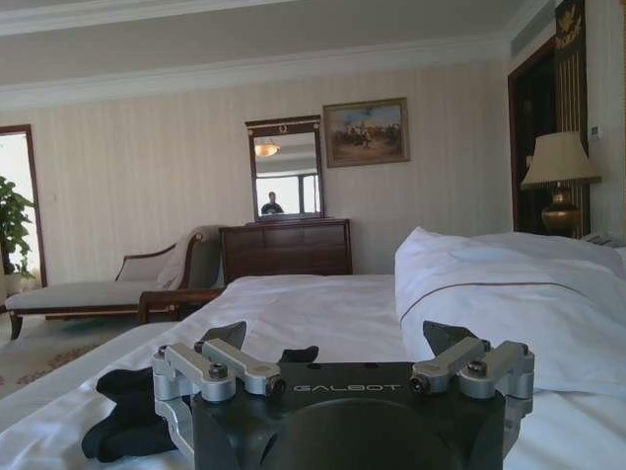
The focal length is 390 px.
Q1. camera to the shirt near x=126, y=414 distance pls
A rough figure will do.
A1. 0.53 metres.

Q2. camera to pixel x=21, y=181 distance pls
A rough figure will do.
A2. 4.23 metres.

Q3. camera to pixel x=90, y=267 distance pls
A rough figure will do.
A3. 4.05 metres.

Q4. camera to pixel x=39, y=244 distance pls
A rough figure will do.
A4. 4.07 metres.

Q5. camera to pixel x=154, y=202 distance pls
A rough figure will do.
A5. 3.96 metres.

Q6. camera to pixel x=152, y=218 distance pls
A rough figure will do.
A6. 3.97 metres.

